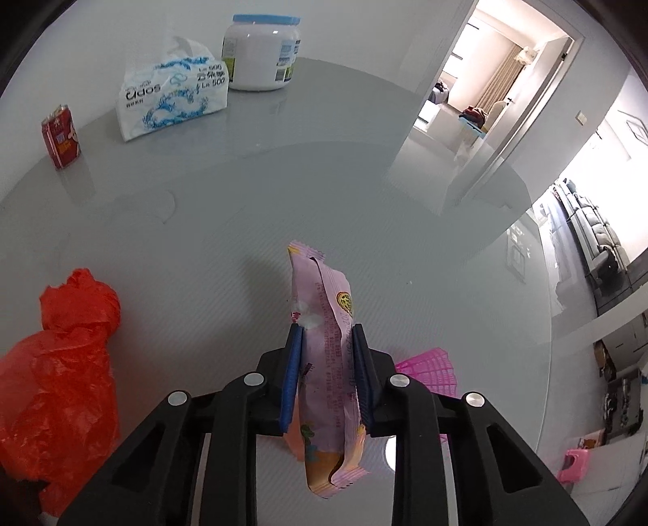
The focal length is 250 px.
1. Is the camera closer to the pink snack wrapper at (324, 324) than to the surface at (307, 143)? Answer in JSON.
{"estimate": true}
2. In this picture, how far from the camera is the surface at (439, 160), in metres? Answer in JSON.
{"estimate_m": 0.373}
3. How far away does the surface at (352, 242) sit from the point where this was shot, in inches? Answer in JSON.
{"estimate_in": 8.6}
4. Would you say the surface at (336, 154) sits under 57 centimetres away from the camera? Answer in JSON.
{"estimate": true}
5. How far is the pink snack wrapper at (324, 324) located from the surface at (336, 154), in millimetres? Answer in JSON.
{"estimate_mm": 246}
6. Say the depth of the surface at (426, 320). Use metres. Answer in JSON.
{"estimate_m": 0.198}
